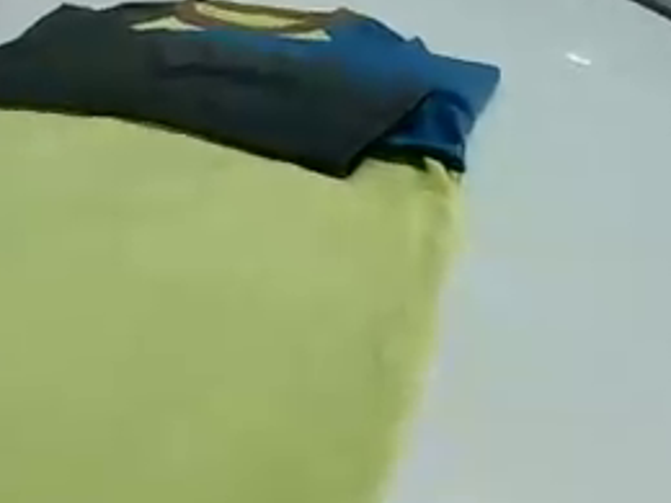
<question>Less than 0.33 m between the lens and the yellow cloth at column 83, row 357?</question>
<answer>yes</answer>
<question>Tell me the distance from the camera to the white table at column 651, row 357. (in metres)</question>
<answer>About 0.19 m from the camera.</answer>
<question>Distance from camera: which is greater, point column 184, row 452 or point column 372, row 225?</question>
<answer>Point column 372, row 225 sits farther back.</answer>
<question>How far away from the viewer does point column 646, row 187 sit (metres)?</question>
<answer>Depth: 0.28 m.</answer>
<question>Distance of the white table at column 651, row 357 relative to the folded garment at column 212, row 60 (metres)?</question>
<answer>Straight line: 0.27 m.</answer>
